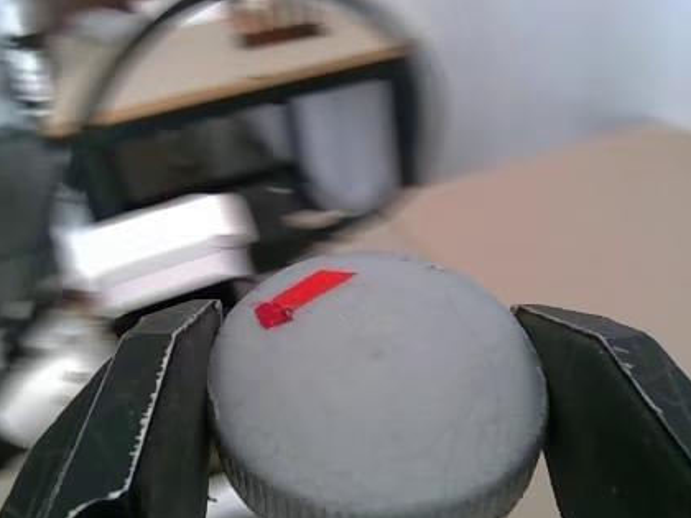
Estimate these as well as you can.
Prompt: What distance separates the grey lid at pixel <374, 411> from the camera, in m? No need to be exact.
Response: Approximately 0.08 m.

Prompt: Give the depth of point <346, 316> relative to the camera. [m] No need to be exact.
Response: Approximately 0.10 m.

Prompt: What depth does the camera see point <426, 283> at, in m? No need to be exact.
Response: Approximately 0.10 m.

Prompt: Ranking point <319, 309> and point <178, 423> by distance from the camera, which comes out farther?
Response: Point <319, 309>.

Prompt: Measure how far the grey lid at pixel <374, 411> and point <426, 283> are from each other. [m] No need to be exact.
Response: Approximately 0.03 m.

